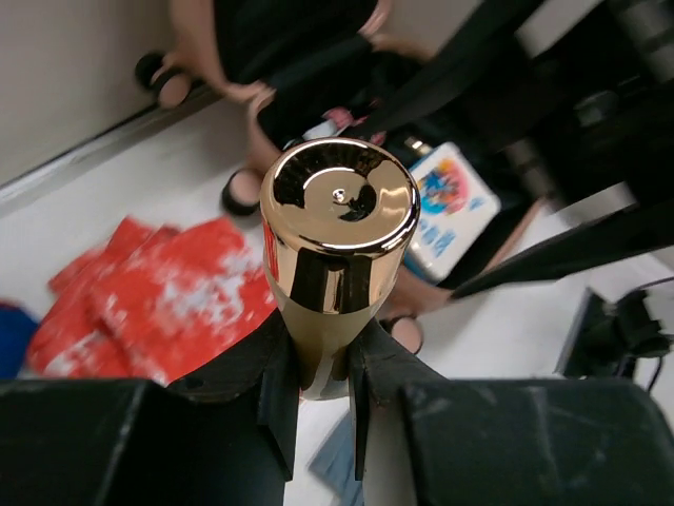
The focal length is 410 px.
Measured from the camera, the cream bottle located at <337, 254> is 72 mm away.
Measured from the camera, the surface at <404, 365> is 84 mm away.
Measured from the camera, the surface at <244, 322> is 490 mm away.
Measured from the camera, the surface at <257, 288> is 503 mm away.
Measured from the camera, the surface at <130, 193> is 564 mm away.
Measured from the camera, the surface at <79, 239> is 513 mm away.
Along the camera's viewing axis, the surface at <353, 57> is 688 mm out.
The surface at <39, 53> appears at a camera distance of 458 mm.
